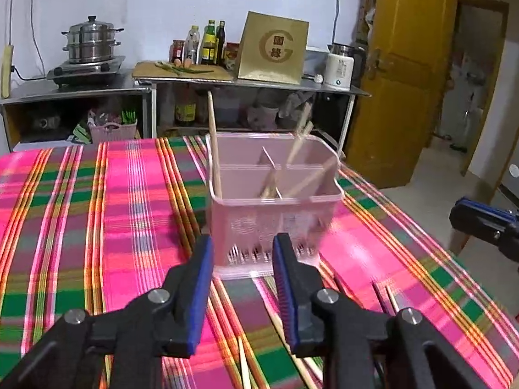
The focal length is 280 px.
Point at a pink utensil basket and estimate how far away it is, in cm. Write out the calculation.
Position in the image: (244, 223)
Opposite edges: (207, 206), (336, 205)
Size in the image = sqrt((336 - 207)^2 + (206 - 205)^2) = 129 px
Actual size: about 13.5 cm
Distance = focal length * actual size / size in the image = 280 * 13.5 / 129 = 29.3 cm
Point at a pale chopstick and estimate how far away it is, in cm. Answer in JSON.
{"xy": [244, 362], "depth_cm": 21.7}
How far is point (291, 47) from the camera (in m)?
1.153
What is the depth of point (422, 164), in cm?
247.0
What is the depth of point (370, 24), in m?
1.349
